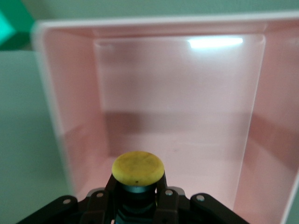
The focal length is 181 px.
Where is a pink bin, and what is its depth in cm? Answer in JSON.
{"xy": [77, 117], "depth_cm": 21.9}
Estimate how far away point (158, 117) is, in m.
0.271
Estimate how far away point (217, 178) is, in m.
0.298
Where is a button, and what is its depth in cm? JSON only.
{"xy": [138, 168], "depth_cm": 13.3}
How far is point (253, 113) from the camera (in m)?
0.247
